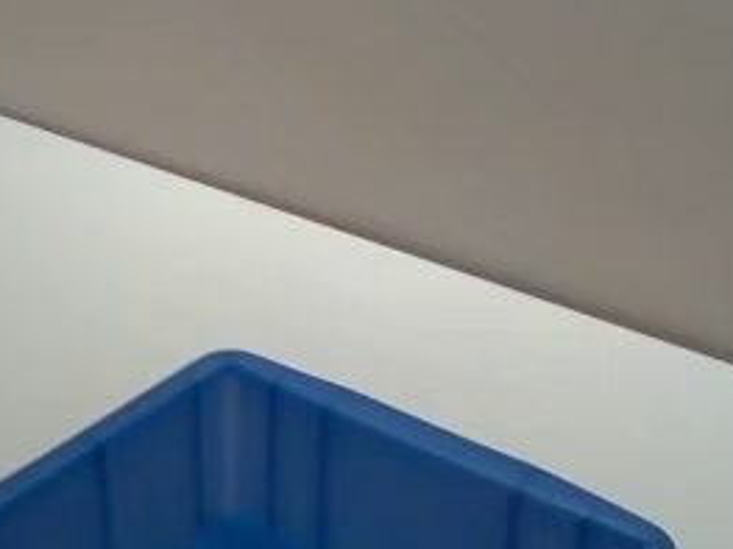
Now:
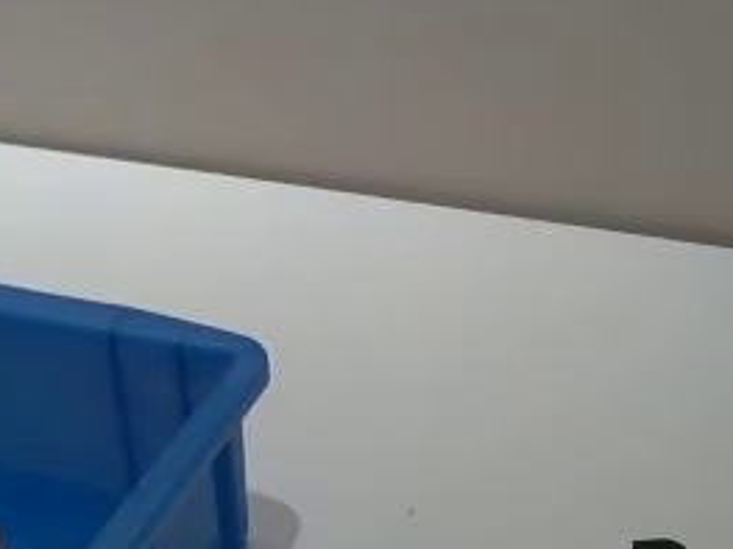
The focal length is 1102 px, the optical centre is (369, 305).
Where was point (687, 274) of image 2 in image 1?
out of view
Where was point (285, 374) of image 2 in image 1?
hidden
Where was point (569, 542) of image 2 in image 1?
out of view
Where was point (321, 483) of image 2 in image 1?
out of view
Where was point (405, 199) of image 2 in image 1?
out of view
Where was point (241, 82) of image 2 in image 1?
[608, 225]
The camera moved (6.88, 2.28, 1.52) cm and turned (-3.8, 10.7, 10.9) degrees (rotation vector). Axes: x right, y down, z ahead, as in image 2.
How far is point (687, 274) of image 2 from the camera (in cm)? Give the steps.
In image 1: out of view, so can't triangulate
Estimated depth ~ 49.2 cm
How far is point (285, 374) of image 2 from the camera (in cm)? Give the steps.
In image 1: hidden, so can't triangulate
Estimated depth ~ 43.7 cm
